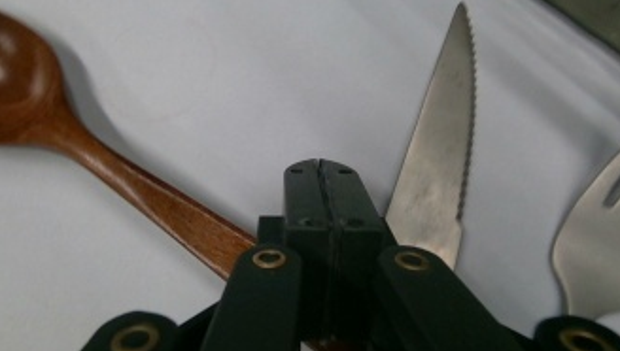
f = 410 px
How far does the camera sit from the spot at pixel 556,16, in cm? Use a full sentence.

Along the camera's viewing axis, the spot at pixel 556,16 is 12.9 centimeters out.

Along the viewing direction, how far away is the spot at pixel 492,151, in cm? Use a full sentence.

The z-distance from the camera to the spot at pixel 492,151 is 11.8 centimeters.

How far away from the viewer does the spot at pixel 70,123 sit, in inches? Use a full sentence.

The camera is separated from the spot at pixel 70,123 by 4.6 inches.

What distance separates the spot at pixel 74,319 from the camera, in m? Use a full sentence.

The camera is separated from the spot at pixel 74,319 by 0.107 meters.

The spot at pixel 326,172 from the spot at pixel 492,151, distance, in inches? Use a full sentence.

The Euclidean distance from the spot at pixel 326,172 to the spot at pixel 492,151 measures 2.1 inches.

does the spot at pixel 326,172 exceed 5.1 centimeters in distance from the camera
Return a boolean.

true

